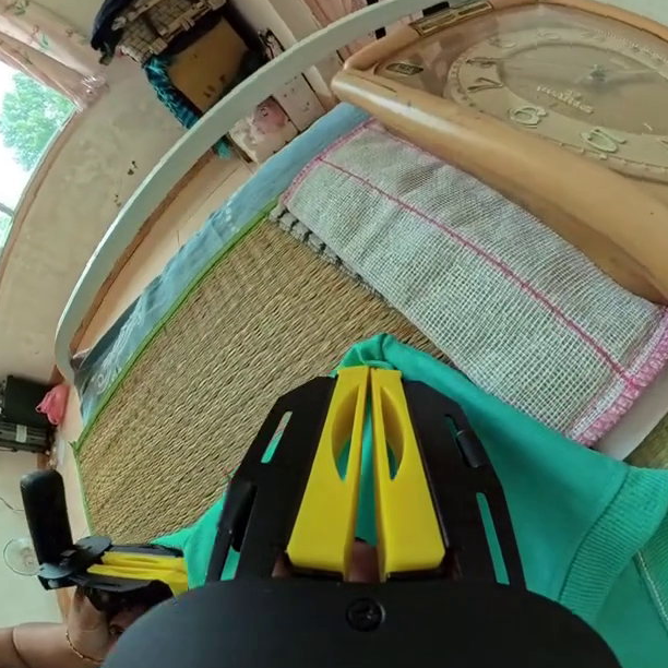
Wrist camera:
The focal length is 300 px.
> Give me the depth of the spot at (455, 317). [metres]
Around 0.149 metres.
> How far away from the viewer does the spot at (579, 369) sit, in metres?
Around 0.106 metres.
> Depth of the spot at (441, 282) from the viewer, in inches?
Around 6.3 inches.
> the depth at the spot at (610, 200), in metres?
Around 0.085 metres.
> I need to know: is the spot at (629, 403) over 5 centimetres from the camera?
Yep.
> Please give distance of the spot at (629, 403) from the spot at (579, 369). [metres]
Around 0.028 metres.
